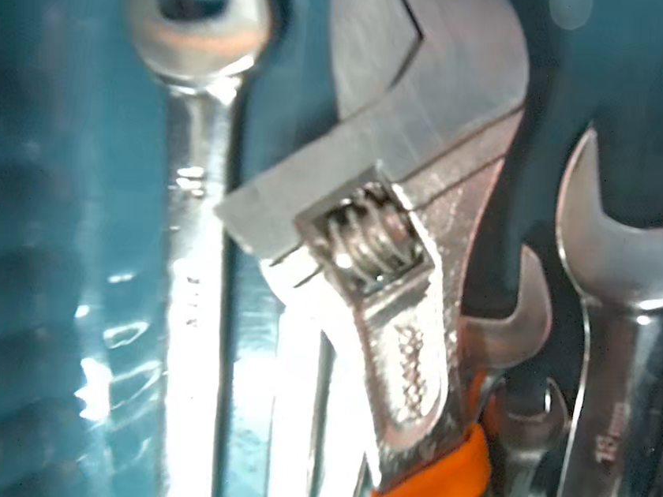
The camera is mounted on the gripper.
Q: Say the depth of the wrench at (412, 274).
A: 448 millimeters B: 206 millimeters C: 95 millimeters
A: C
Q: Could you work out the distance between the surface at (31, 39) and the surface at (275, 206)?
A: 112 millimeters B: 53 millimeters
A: B
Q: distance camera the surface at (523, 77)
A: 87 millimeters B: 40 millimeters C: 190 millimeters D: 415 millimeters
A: A
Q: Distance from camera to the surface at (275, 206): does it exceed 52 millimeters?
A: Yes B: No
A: A
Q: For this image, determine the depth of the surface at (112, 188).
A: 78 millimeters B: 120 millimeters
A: B
